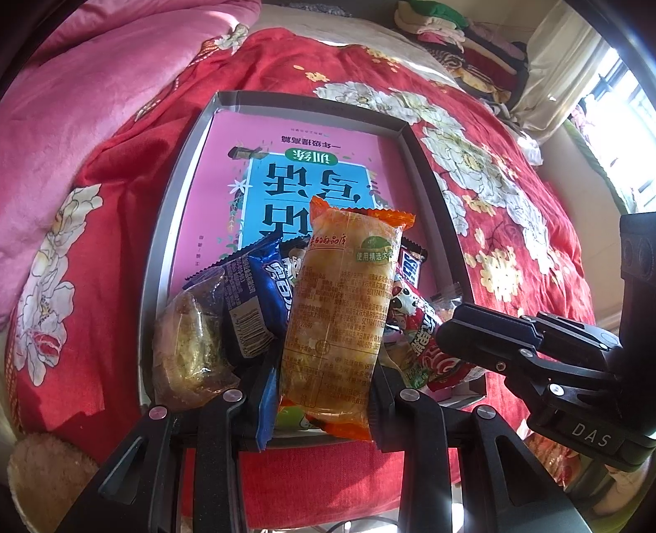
<question>Quick one: depth of the point at (500, 199)?
a. 0.45m
b. 0.69m
c. 0.29m
d. 0.19m</question>
<answer>c. 0.29m</answer>
<question>At what distance from the camera does the point at (471, 187) appear?
a. 0.29m
b. 0.43m</question>
<answer>a. 0.29m</answer>
<question>camera to the point at (229, 110) distance pls
a. 0.22m
b. 0.38m
c. 0.65m</question>
<answer>a. 0.22m</answer>
